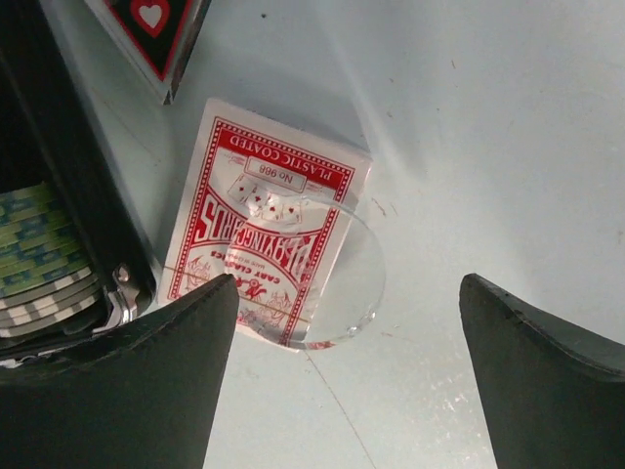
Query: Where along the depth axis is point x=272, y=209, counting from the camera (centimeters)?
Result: Depth: 16.3 centimeters.
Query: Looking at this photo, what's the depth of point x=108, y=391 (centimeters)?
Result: The camera is 7.5 centimeters from point x=108, y=391.
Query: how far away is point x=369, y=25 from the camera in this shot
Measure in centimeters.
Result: 15.7 centimeters, roughly.
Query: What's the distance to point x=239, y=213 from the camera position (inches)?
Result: Approximately 6.6 inches.
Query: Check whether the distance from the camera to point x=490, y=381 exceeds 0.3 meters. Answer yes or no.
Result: No.
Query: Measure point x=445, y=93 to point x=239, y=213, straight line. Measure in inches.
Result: Around 3.7 inches, point to point.
